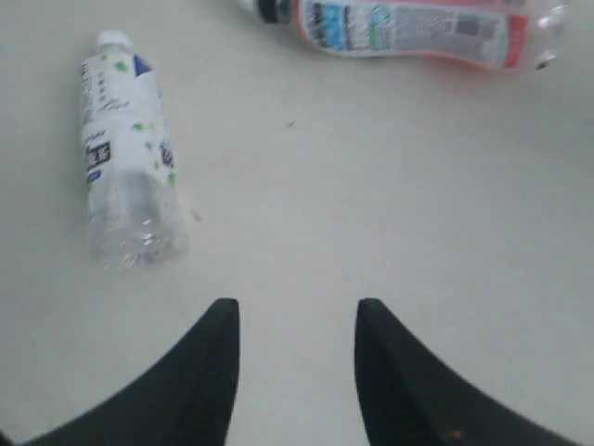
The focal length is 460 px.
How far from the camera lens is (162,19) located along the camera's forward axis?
17.81 inches

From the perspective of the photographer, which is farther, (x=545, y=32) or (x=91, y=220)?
(x=91, y=220)

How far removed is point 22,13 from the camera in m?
0.518

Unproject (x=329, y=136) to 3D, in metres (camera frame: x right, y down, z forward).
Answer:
(0.026, -0.054, 0.357)

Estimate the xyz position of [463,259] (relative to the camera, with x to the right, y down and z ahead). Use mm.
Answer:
(109, 35, 297)

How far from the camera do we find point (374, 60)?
369mm

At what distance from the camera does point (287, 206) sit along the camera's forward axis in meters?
0.346

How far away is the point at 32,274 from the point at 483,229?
359mm

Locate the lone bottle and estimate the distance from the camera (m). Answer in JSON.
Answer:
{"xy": [125, 149], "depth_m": 0.329}

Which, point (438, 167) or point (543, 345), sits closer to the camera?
point (543, 345)

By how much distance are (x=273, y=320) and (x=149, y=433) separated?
0.262m

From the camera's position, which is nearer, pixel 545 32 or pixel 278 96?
pixel 545 32

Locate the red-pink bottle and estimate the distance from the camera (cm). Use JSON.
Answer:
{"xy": [418, 28], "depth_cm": 30.4}

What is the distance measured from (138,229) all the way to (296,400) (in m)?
0.154

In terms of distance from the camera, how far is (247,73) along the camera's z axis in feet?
1.314

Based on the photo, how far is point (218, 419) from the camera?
95 millimetres

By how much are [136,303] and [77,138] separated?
177 mm

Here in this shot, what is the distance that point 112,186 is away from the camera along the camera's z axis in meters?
0.319

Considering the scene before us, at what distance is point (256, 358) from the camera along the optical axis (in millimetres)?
314
